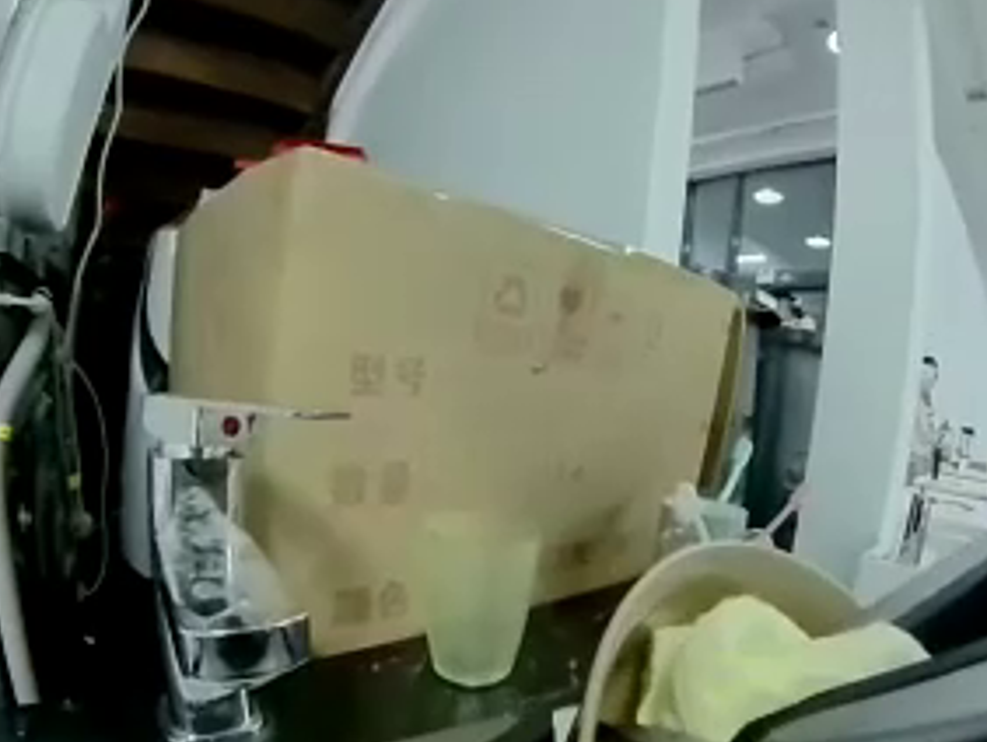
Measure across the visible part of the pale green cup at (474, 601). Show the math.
True size ≈ 7.3 cm
Endpoints: (414, 597), (529, 606)
Size in pixels = √((529 - 414)² + (606 - 597)²) = 115 px
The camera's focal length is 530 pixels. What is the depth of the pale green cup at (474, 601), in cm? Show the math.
Distance from the camera = focal length × true size / size in pixels = 530 × 7.3 / 115 = 33.6 cm
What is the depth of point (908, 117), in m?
1.170
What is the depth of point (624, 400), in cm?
50.8
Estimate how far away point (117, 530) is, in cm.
99.3
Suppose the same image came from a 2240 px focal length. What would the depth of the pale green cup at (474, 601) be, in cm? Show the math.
Distance from the camera = focal length × true size / size in pixels = 2240 × 7.3 / 115 = 142.2 cm
